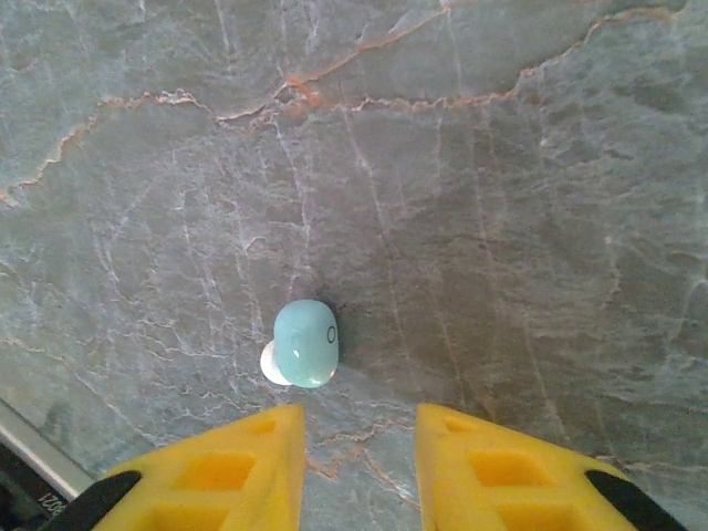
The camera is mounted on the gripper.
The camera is 0.085 meters above the countertop.
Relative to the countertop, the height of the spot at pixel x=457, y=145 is 0.000 meters.
